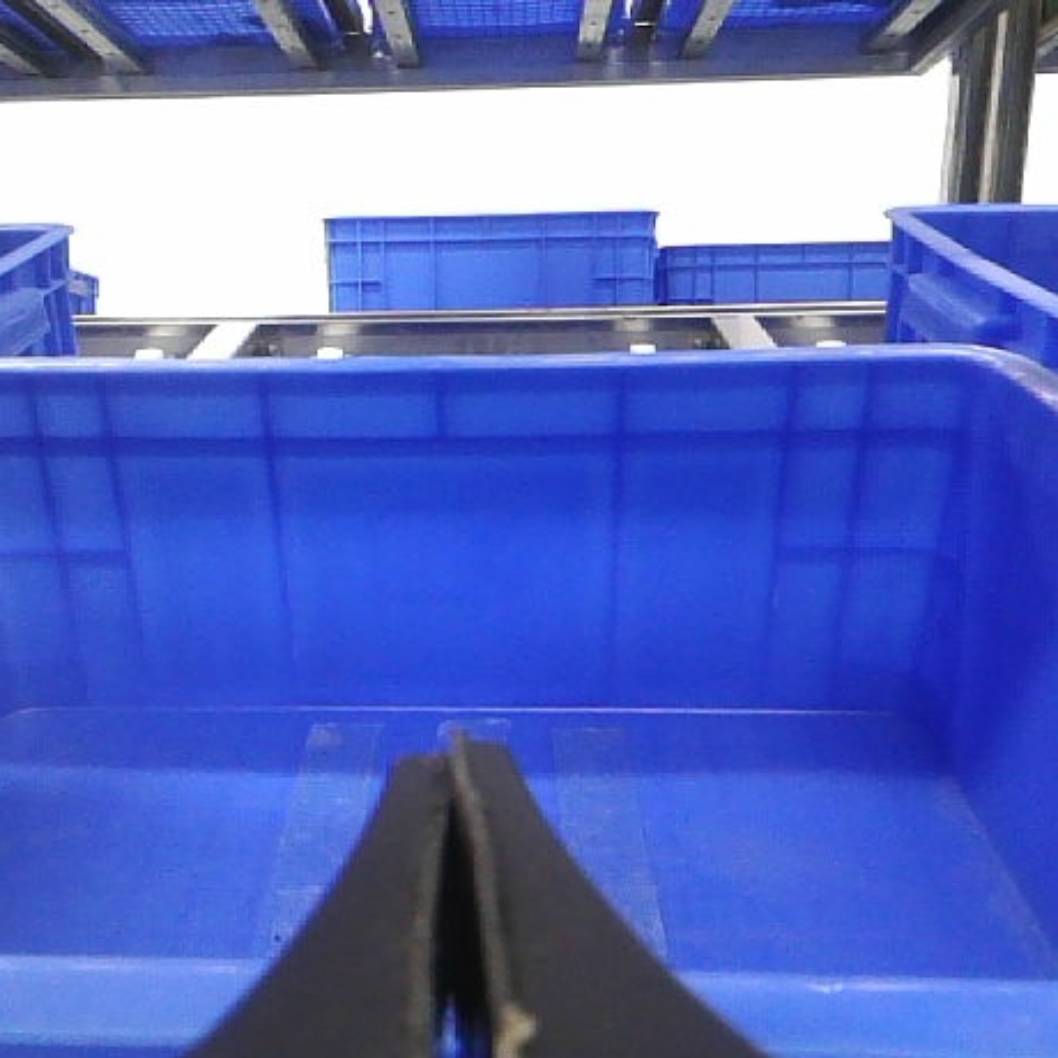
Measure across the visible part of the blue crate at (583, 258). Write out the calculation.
Actual size ≈ 38.6 cm
Opposite edges: (330, 265), (654, 257)
Size in the image = √((654 - 330)² + (265 - 257)²) = 324 px
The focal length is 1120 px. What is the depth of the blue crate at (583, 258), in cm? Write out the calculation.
Depth = focal length × actual size / size in the image = 1120 × 38.6 / 324 = 133.4 cm
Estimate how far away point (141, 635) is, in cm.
47.7
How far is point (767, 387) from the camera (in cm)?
41.8
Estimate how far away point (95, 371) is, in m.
0.432
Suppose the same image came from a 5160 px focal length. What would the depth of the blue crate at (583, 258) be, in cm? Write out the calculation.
Depth = focal length × actual size / size in the image = 5160 × 38.6 / 324 = 614.7 cm
